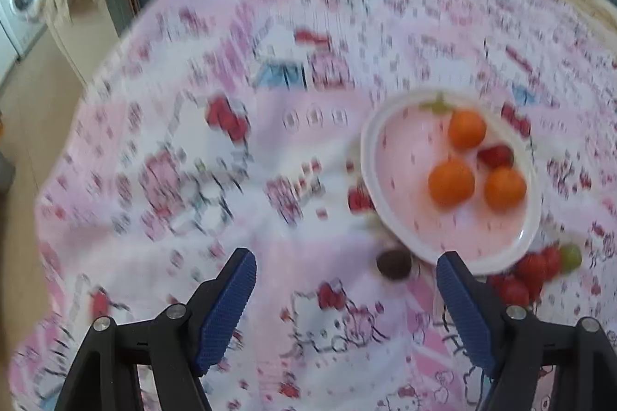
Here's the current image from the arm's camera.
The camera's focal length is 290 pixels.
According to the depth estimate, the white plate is 9.3 inches from the camera.
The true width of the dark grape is 1.0 inches.
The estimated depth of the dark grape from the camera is 7.9 inches.
